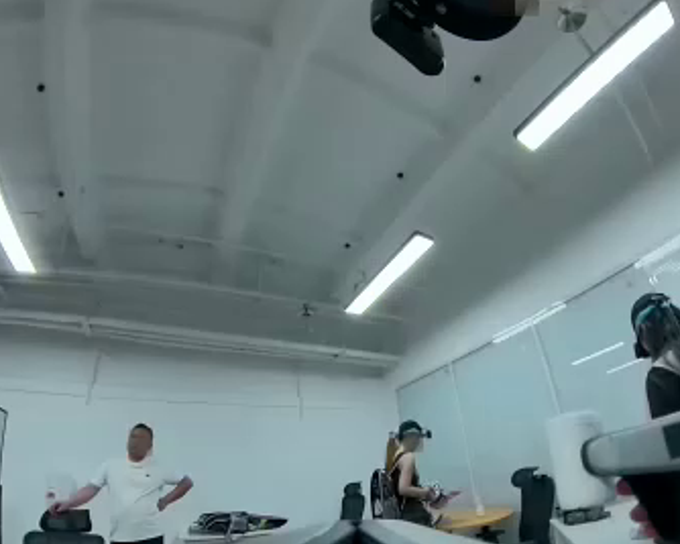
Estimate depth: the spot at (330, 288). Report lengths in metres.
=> 4.062
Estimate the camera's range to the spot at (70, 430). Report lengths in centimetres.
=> 216.1
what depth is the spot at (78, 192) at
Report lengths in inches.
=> 90.5
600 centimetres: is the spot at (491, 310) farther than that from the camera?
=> No.
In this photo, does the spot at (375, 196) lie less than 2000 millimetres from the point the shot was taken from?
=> No.
